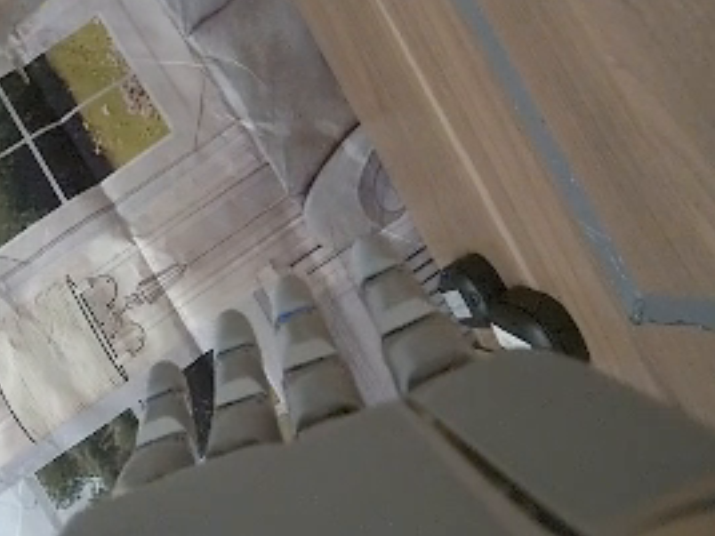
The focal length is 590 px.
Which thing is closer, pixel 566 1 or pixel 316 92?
pixel 566 1

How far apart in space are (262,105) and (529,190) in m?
0.28

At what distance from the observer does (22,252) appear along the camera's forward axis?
504 millimetres

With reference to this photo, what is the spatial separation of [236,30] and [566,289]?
370 mm

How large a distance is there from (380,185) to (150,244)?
236 mm

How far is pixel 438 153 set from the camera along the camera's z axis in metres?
0.51

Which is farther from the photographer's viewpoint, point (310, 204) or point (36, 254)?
point (310, 204)

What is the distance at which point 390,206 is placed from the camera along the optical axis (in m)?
0.64

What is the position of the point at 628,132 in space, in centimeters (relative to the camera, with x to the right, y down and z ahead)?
(11.2, -5.5, 32.7)

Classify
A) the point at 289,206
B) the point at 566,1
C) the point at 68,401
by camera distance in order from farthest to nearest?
the point at 289,206 → the point at 68,401 → the point at 566,1

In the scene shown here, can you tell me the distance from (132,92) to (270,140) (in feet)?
0.48

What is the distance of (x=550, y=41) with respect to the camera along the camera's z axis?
0.34 m

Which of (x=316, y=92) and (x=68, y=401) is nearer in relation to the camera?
(x=68, y=401)

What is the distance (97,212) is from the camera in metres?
0.53

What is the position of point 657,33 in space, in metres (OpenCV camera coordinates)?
(0.106, -0.082, 0.285)

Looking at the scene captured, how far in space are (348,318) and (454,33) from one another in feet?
0.92

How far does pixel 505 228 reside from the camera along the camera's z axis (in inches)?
18.93

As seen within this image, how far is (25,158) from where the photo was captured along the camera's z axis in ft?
1.71

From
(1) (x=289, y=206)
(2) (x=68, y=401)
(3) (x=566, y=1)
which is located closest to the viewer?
(3) (x=566, y=1)

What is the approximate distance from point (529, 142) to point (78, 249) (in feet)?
1.23

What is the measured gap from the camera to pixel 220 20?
23.41 inches

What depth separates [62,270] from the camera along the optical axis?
1.689ft

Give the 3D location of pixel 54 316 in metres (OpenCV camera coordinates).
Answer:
(-0.282, 0.040, 0.508)
